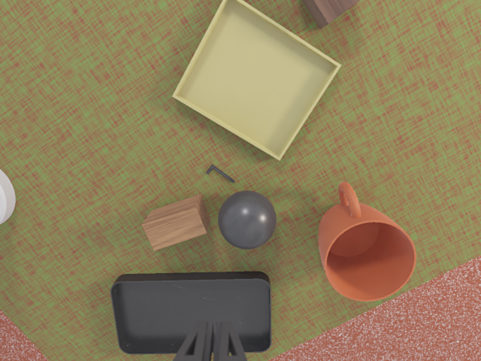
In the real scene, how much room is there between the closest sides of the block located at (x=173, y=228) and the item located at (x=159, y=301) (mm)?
55

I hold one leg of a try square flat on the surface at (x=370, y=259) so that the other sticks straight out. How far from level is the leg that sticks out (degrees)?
11

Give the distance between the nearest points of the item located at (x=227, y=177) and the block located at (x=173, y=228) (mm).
27

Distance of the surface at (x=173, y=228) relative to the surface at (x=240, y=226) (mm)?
81

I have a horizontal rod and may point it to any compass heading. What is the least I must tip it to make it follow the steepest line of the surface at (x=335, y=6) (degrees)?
0

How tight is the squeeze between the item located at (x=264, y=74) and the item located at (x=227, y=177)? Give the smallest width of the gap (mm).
47

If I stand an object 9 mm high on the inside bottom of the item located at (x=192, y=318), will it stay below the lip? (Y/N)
Y

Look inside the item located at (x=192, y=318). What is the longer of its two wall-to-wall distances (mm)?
201

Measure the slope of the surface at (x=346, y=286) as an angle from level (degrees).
88

